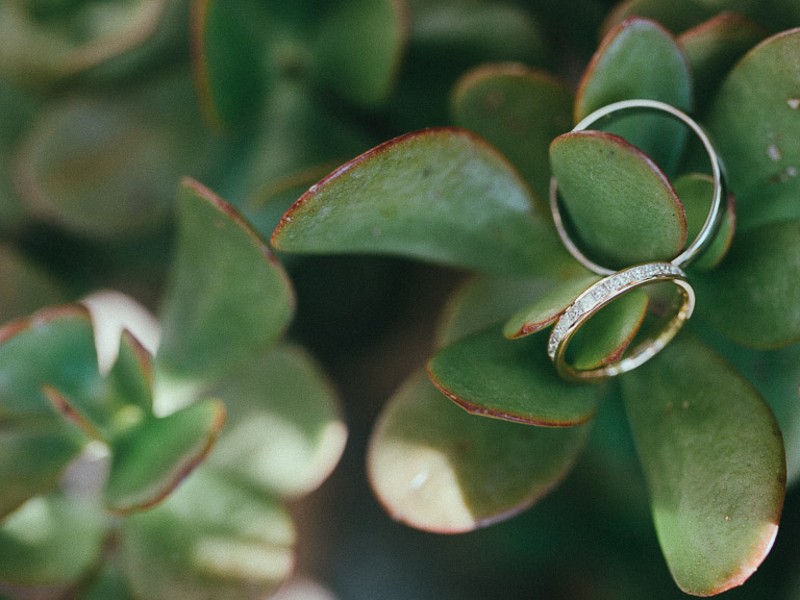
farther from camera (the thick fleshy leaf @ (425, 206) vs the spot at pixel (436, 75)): The spot at pixel (436, 75).
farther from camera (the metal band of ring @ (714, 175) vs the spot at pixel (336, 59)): The spot at pixel (336, 59).
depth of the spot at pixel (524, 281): 16.4 cm.
